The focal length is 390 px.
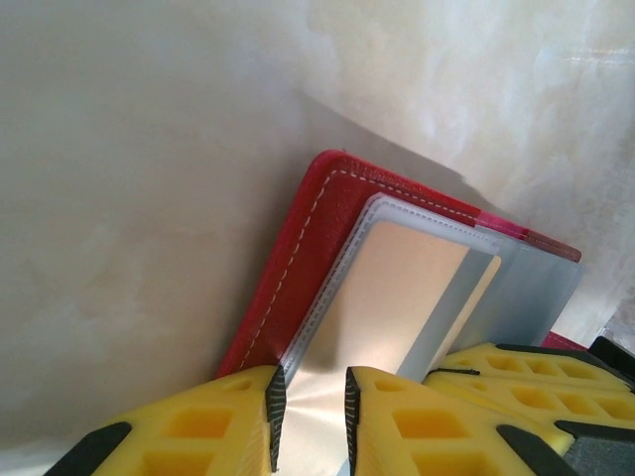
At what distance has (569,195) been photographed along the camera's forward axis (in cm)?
15.0

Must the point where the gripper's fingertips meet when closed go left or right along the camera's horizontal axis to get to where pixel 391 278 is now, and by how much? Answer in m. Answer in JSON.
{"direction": "right", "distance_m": 0.019}

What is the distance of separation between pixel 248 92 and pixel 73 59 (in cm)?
2.6

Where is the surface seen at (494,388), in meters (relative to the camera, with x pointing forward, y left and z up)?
(0.115, -0.054, -0.044)

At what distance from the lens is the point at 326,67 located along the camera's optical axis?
0.072m

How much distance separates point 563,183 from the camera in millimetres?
144

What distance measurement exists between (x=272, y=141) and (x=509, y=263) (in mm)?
88

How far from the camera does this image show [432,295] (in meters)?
0.105

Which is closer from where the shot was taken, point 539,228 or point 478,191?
point 478,191

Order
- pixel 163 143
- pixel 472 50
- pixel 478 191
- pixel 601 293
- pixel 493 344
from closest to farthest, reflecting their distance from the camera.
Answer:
pixel 163 143 < pixel 472 50 < pixel 478 191 < pixel 493 344 < pixel 601 293

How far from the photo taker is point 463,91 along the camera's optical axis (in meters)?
0.095

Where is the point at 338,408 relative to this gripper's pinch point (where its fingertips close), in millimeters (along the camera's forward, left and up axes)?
(17, -7, -13)

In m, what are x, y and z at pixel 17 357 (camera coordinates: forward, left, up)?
(0.064, 0.049, -0.019)

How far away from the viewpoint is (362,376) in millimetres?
83

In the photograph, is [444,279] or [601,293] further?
[601,293]

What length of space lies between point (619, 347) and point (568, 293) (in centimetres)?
2.8

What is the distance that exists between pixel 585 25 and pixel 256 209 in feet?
0.361

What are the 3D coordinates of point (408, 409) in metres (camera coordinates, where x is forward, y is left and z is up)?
(0.070, -0.018, -0.030)

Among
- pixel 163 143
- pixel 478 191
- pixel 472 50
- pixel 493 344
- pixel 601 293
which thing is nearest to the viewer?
pixel 163 143

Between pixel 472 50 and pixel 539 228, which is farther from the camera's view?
pixel 539 228

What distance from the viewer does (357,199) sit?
0.258 ft

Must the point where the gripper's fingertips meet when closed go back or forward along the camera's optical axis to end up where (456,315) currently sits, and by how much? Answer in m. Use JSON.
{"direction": "forward", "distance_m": 0.022}

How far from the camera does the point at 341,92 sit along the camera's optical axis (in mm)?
76

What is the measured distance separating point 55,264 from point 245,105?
0.040 m

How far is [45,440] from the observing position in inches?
2.87

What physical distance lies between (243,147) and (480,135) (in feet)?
0.226

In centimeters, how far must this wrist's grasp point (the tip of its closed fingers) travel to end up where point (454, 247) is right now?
4.9
